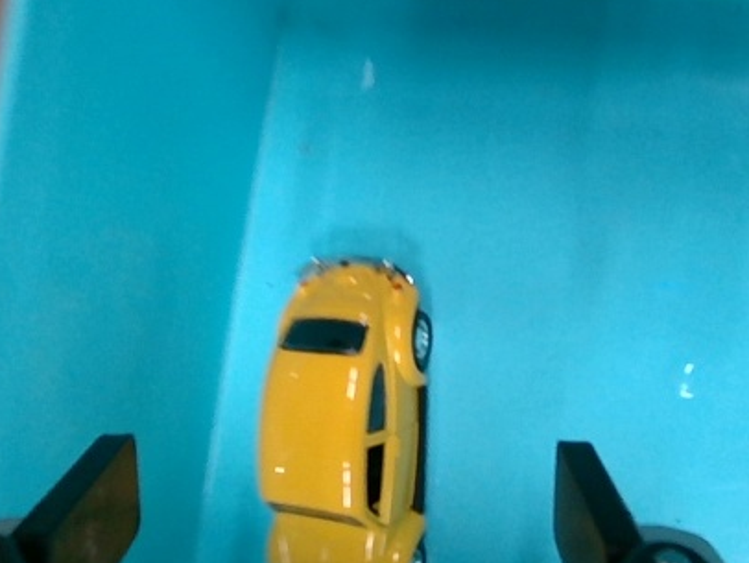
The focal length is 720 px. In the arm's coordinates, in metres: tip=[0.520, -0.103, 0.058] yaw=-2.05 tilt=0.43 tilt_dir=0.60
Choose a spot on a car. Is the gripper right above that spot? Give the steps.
Car: pixel (347, 469)
Going straight down, the gripper lands at: (437, 403)
Error right in the image ≈ -0.016 m
Error up in the image ≈ -0.013 m
Image right, in the arm's axes = (cos(yaw), sin(yaw)) = (cos(-2.05), sin(-2.05)) = (-0.461, -0.887)
Image up, in the arm's axes = (-sin(yaw), cos(yaw)) = (0.887, -0.461)
Move = error right × image right + error up × image up = -0.016 × (-0.461, -0.887) + (-0.013) × (0.887, -0.461) = (-0.004, 0.020) m
Target = tip + move = (0.520, -0.103) + (-0.004, 0.020) = (0.516, -0.083) m
Length of the move = √((-0.004)² + 0.020²) = 0.02040 m
Lined up (within 0.02 m)? 0.02040 ≥ 0.02, so no
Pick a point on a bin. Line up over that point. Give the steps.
Bin: pixel (10, 194)
Going straight down, the gripper lands at: (437, 403)
Error right in the image ≈ -0.075 m
Error up in the image ≈ 0.062 m
Image right, in the arm's axes = (cos(yaw), sin(yaw)) = (cos(-2.05), sin(-2.05)) = (-0.461, -0.887)
Image up, in the arm's axes = (-sin(yaw), cos(yaw)) = (0.887, -0.461)
Move = error right × image right + error up × image up = -0.075 × (-0.461, -0.887) + 0.062 × (0.887, -0.461) = (0.090, 0.038) m
Target = tip + move = (0.520, -0.103) + (0.090, 0.038) = (0.610, -0.065) m
Length of the move = √(0.090² + 0.038²) = 0.098 m
Lined up already (within 0.02 m)? 0.098 ≥ 0.02, so no
